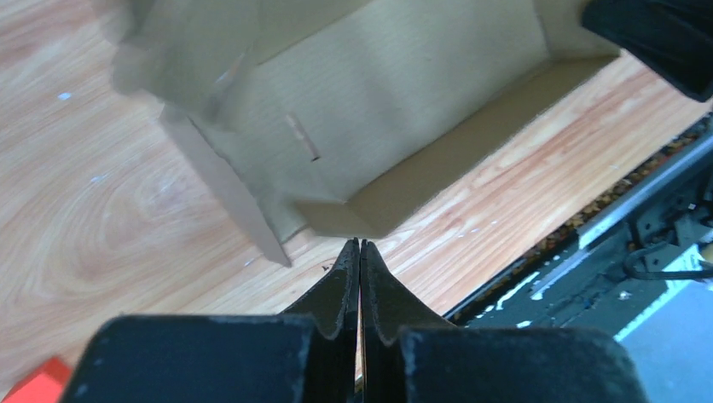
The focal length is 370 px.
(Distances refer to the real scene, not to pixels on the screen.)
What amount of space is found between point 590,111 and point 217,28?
260 mm

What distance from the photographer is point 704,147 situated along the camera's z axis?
1.036ft

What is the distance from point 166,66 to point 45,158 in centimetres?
7.1

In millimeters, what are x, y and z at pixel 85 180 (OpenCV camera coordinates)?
(-134, -10, 183)

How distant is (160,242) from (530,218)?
249 mm

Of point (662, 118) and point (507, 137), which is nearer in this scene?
point (507, 137)

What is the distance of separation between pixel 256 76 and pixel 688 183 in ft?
1.208

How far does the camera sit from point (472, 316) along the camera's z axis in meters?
0.280

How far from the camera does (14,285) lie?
183 millimetres

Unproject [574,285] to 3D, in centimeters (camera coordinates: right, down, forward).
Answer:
(18.6, 7.2, 30.7)

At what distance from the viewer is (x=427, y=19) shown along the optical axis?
218mm

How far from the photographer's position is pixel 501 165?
257mm

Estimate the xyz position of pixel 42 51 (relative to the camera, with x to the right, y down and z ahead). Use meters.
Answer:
(-0.141, -0.067, 0.167)

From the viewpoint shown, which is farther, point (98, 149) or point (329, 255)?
point (329, 255)

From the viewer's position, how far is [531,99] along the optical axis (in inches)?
8.80

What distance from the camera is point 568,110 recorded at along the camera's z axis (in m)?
0.265

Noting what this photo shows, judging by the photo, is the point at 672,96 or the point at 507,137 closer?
the point at 507,137

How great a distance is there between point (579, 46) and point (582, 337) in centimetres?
25.0

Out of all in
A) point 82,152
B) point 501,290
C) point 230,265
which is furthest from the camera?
point 501,290

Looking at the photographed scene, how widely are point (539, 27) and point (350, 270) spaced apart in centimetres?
22.7

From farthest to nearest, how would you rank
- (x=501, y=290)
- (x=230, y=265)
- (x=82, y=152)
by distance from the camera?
(x=501, y=290) > (x=230, y=265) > (x=82, y=152)

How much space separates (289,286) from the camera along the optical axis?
22.8 centimetres

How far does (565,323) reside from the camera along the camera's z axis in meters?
0.309
